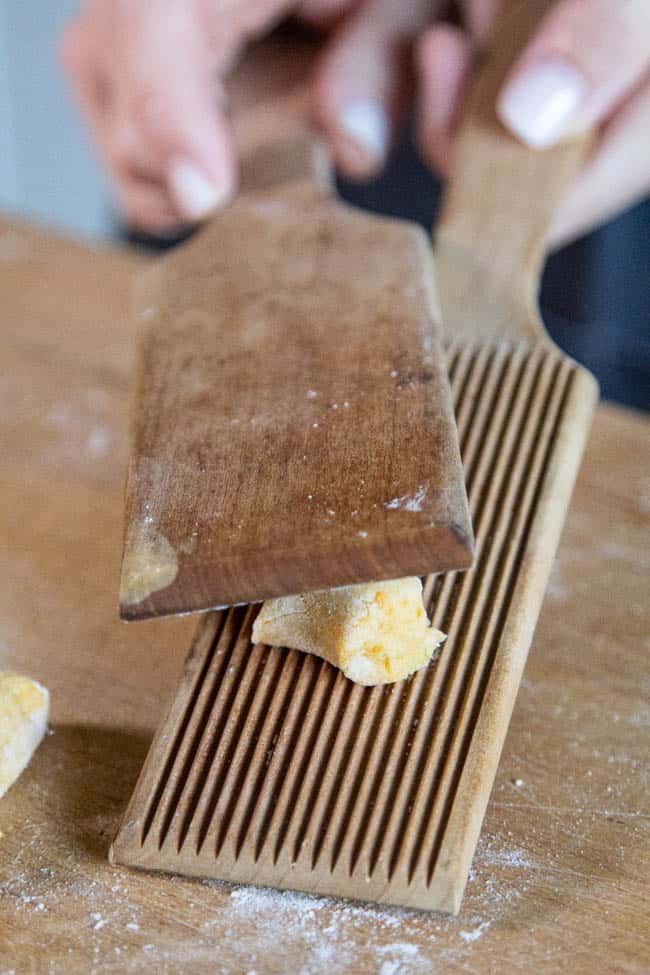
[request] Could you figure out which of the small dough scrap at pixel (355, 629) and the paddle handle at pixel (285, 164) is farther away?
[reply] the paddle handle
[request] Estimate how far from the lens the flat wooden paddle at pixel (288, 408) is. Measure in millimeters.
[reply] approximately 298 mm
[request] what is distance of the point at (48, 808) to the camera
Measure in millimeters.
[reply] approximately 300 mm
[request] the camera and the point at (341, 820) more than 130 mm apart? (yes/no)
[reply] yes
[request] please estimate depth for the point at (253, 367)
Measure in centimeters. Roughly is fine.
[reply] approximately 31 cm
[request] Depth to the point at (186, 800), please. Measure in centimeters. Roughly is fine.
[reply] approximately 28 cm
